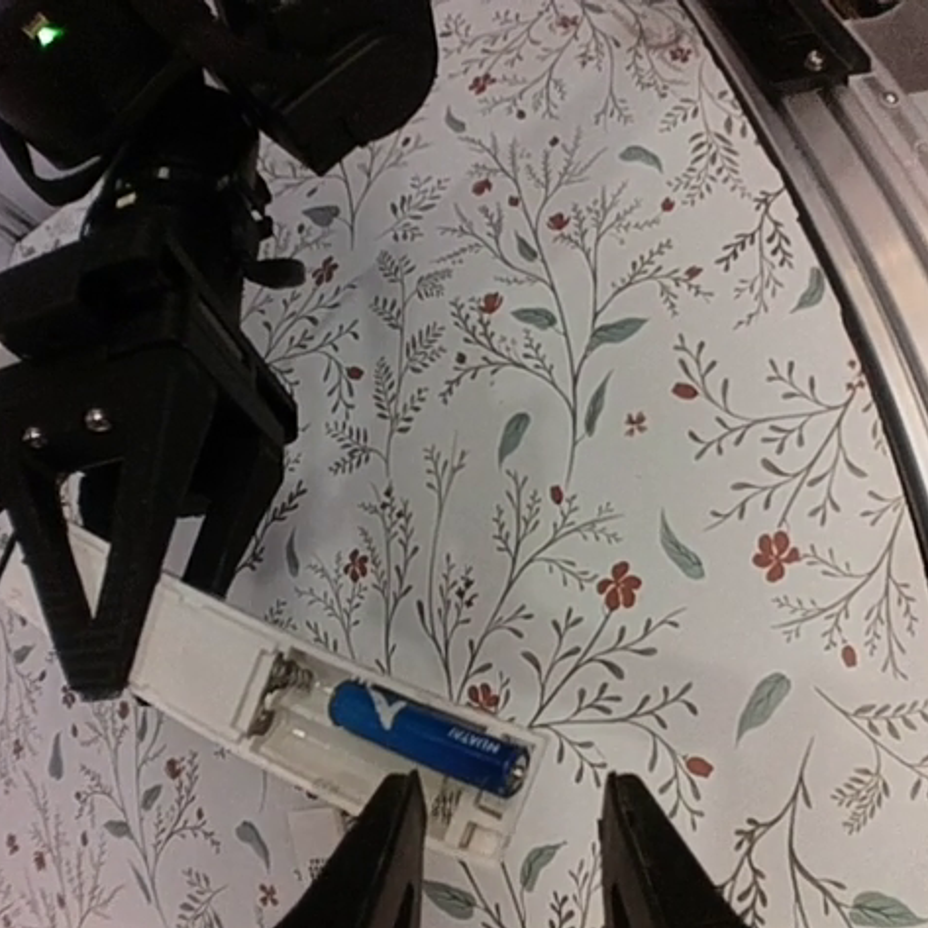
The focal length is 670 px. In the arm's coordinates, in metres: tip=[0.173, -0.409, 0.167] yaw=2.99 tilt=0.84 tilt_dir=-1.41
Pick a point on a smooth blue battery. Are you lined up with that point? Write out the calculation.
Smooth blue battery: at (383, 717)
Where the gripper would land if lowered straight down: (650, 741)
Error right in the image: about -0.032 m
Error up in the image: about 0.012 m
Image right, in the arm's axes = (cos(yaw), sin(yaw)) = (cos(2.99), sin(2.99)) = (-0.989, 0.151)
Image up, in the arm's axes = (-sin(yaw), cos(yaw)) = (-0.151, -0.989)
Move = error right * image right + error up * image up = -0.032 * (-0.989, 0.151) + 0.012 * (-0.151, -0.989) = (0.030, -0.017) m
Goal = tip + move = (0.173, -0.409) + (0.030, -0.017) = (0.203, -0.426) m
Distance to move = sqrt(0.030^2 + (-0.017)^2) = 0.034 m
Lined up (within 0.02 m)? 0.034 >= 0.02, so no
